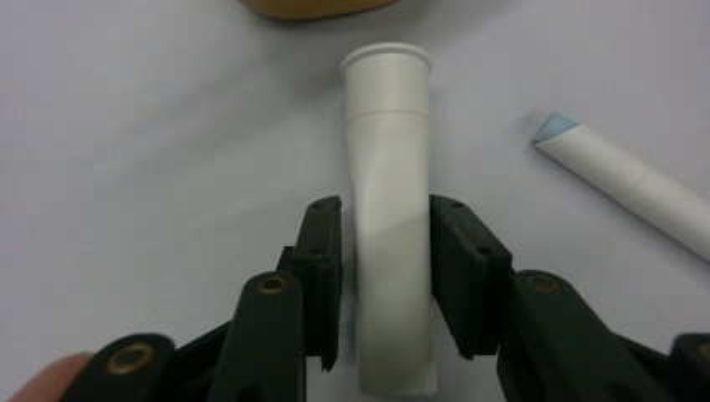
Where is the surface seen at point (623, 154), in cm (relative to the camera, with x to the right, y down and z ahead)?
(7.8, -1.3, 10.3)

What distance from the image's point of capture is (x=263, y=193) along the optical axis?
0.119 m

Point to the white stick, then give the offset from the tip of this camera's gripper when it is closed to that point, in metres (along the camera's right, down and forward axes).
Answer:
[625,190], offset (0.068, -0.010, -0.009)

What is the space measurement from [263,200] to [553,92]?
0.103 meters

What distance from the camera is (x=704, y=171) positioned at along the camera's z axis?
114mm

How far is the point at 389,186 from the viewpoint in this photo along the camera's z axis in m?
0.082

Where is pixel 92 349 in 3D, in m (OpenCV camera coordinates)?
(-0.082, 0.047, 0.113)

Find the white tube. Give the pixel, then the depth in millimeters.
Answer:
[389,208], 82 millimeters

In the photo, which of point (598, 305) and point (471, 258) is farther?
point (598, 305)

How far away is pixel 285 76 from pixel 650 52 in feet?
0.408

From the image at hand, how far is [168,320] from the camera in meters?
0.114

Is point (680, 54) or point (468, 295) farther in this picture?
point (680, 54)

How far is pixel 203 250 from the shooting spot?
0.117m

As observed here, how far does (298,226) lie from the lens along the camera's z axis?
4.60 inches

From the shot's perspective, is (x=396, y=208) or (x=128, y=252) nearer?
(x=396, y=208)

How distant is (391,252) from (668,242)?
0.094 m

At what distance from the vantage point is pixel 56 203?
0.399 feet

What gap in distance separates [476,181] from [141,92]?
0.119 meters

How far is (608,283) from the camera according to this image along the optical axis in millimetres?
110
